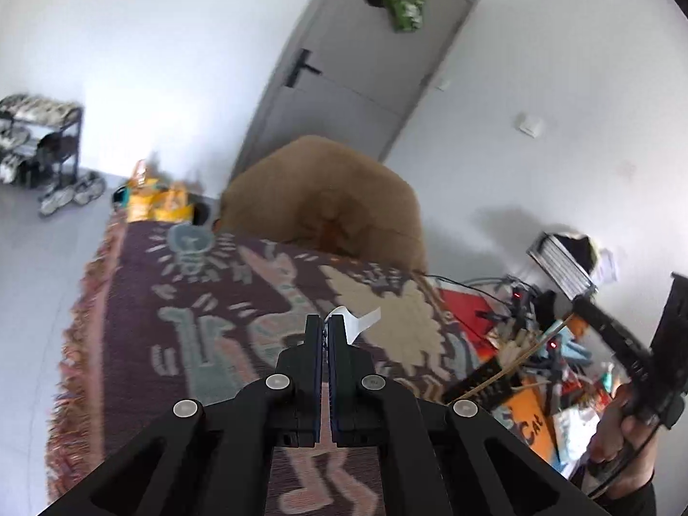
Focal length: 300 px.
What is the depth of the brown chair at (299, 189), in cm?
79.7
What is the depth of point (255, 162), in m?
1.658
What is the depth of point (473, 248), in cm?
114.7
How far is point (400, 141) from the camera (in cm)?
172.9
